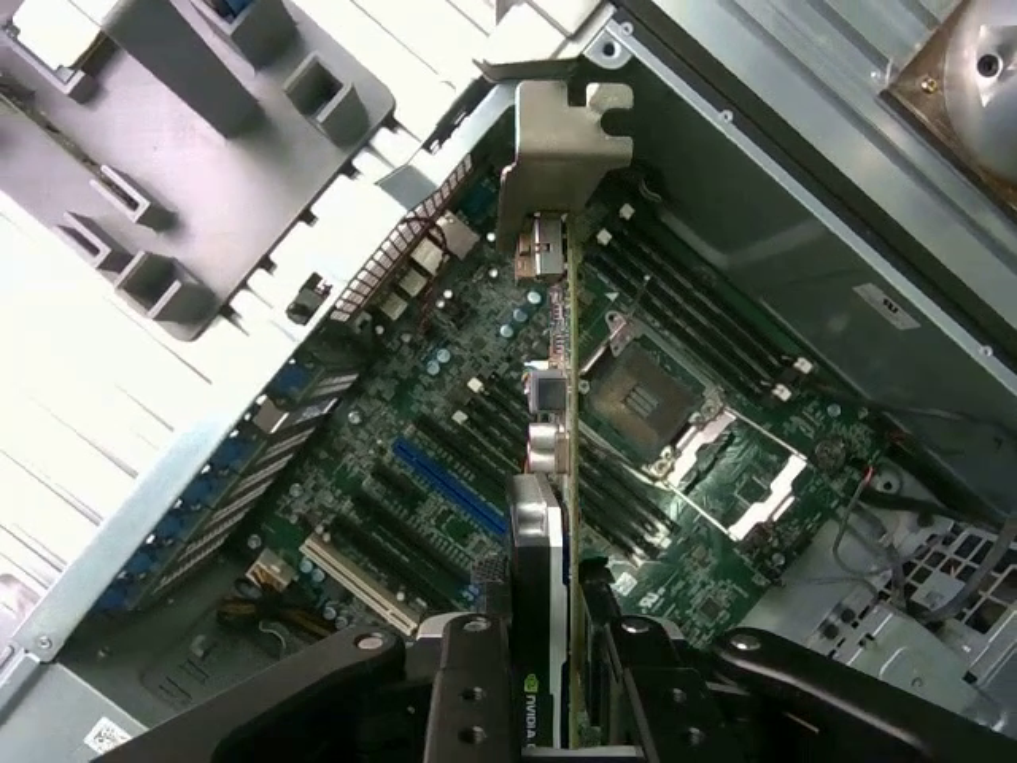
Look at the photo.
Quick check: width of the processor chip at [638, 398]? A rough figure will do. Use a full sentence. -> The real-world width of the processor chip at [638, 398] is close to 6 cm.
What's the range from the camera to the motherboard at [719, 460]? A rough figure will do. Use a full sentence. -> The motherboard at [719, 460] appears at a camera distance of 39 cm.
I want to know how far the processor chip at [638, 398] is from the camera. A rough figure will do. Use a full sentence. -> The scene depth at the processor chip at [638, 398] is 39 cm.
